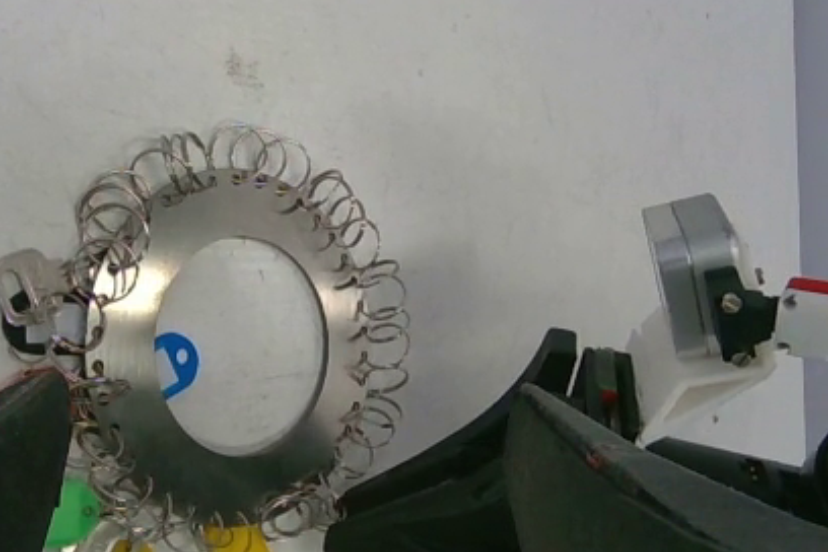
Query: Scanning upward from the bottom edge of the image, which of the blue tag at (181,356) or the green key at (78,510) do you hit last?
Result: The blue tag.
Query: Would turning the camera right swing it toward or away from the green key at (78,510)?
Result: Away from.
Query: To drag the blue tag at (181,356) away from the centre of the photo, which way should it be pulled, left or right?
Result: Left.
